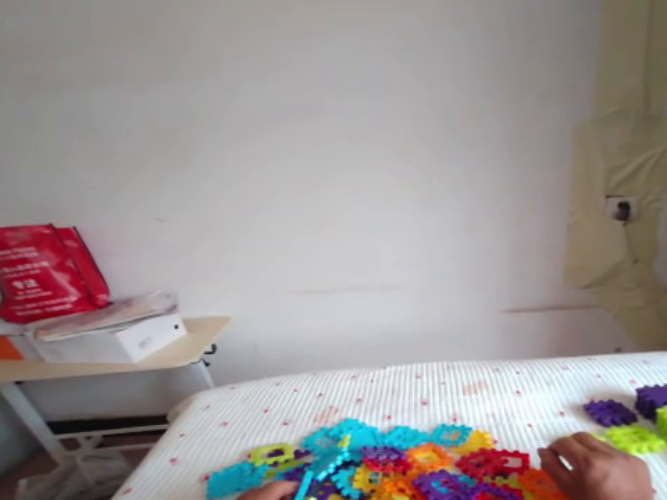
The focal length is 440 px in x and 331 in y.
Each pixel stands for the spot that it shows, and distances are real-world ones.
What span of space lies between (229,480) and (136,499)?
0.365ft

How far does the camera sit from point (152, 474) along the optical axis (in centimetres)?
52.6

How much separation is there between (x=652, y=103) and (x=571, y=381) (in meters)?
1.02

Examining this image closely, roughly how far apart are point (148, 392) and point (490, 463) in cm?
157.5

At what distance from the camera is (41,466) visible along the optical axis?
1.50m

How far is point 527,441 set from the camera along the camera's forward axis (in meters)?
0.47

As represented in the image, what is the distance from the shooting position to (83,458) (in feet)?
3.95

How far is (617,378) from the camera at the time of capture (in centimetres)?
57.7

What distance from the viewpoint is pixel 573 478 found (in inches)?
12.51

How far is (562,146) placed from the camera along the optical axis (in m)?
1.19

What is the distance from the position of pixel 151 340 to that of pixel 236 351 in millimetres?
440

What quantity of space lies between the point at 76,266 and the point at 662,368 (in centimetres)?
152.8

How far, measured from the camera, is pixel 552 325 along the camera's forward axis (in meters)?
1.36

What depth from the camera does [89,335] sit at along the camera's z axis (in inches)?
45.63

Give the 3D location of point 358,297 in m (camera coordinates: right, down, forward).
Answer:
(0.087, 0.222, 1.517)

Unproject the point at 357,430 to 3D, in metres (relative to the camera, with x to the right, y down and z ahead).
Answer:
(0.029, 0.320, 0.537)

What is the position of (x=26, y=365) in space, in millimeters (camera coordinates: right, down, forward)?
(-868, 451, 1333)

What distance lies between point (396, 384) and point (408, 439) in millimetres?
168
